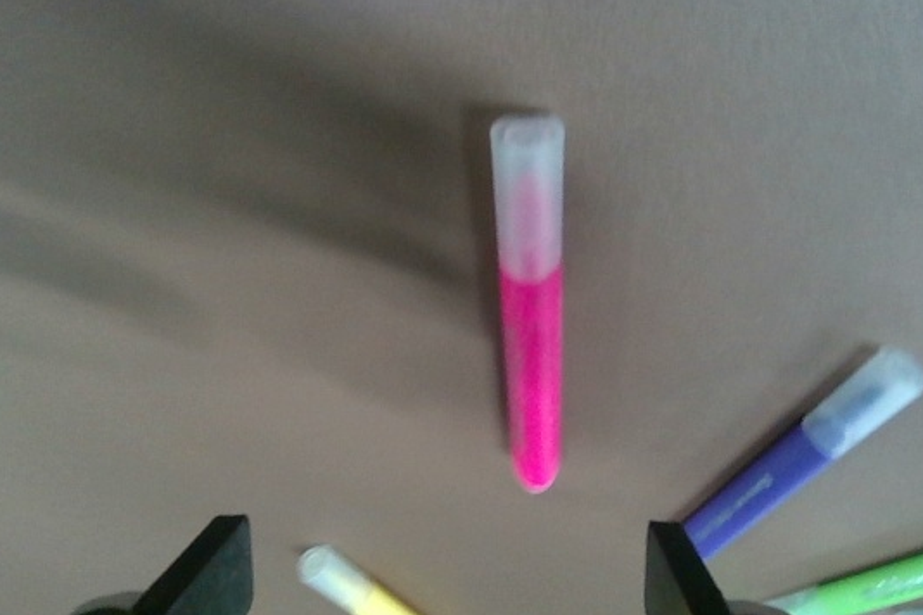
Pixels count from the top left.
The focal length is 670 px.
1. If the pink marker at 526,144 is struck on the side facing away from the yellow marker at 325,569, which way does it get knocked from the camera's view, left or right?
left
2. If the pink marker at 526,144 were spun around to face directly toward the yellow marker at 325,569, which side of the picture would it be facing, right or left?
left
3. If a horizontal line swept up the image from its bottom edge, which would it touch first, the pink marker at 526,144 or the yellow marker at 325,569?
the yellow marker
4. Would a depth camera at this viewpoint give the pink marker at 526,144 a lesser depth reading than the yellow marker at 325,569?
yes
